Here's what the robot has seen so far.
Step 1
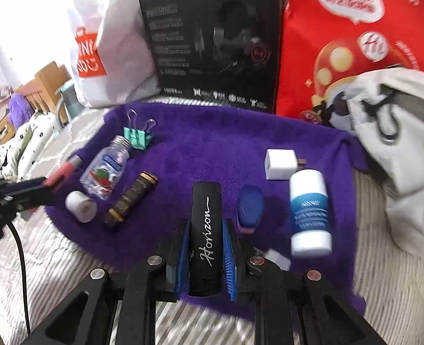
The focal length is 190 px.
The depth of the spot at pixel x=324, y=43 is 0.140 m.
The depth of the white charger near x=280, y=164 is 0.179 m.
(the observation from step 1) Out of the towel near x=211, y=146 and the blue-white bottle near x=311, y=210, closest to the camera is the blue-white bottle.
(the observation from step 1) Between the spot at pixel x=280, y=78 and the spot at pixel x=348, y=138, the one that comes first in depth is the spot at pixel x=348, y=138.
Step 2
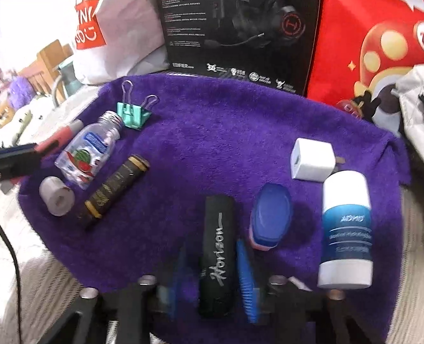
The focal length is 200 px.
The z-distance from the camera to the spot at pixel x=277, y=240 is 0.093 m.
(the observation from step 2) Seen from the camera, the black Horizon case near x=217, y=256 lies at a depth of 0.109 m.
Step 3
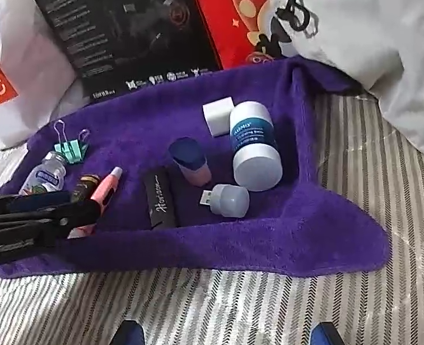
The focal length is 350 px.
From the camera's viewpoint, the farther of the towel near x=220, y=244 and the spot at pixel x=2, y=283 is the spot at pixel x=2, y=283.
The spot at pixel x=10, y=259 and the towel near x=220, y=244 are 0.127 m apart.
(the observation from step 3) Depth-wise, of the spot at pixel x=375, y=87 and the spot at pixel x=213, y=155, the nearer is the spot at pixel x=375, y=87.
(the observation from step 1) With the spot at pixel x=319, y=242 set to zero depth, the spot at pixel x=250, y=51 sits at 0.087 m.
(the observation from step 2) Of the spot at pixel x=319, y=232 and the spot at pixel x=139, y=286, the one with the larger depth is the spot at pixel x=319, y=232.
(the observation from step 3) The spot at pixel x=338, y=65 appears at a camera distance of 0.237 m.
